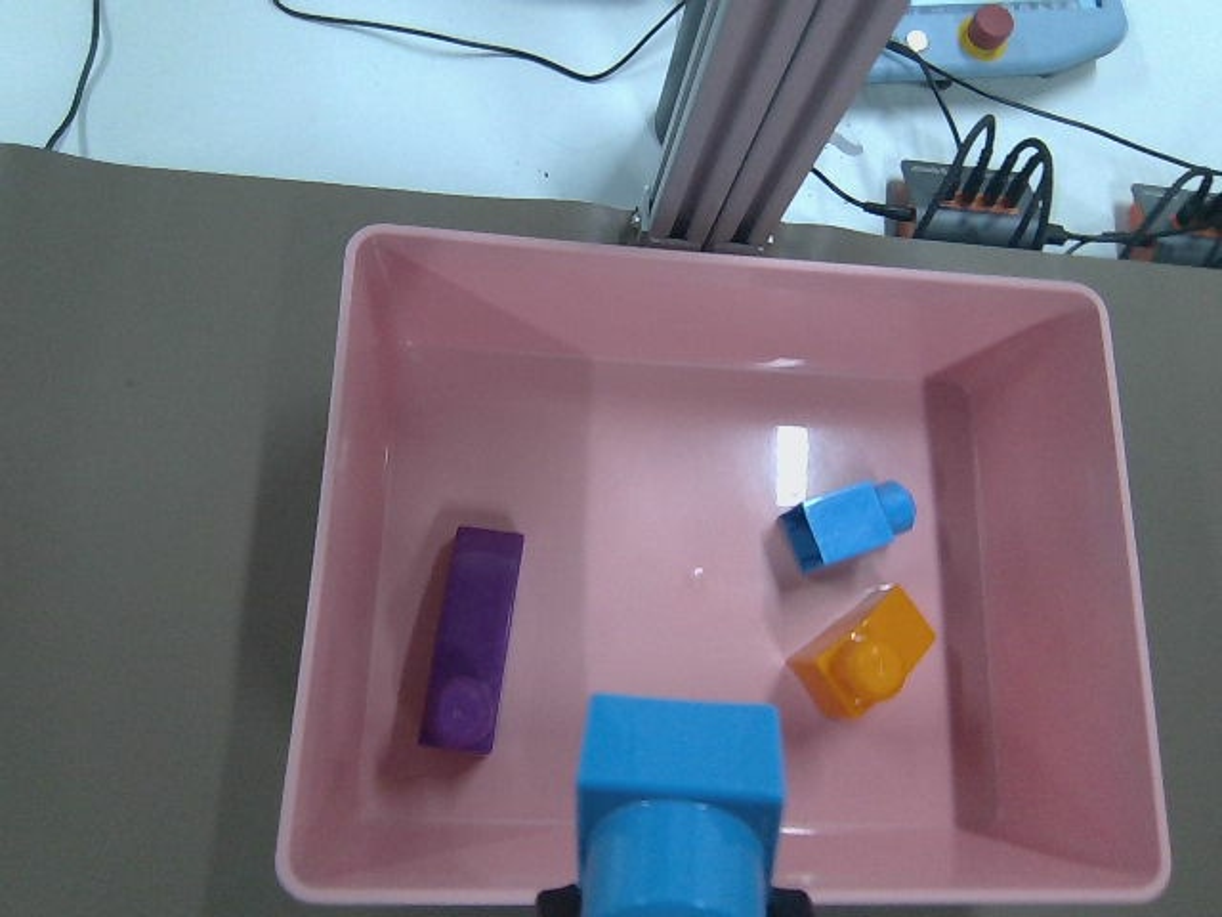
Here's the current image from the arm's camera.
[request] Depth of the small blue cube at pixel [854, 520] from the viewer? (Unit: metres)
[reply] 0.420 m
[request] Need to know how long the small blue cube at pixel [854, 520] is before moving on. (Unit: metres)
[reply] 0.061 m
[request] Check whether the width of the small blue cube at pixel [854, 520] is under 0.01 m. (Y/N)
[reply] N
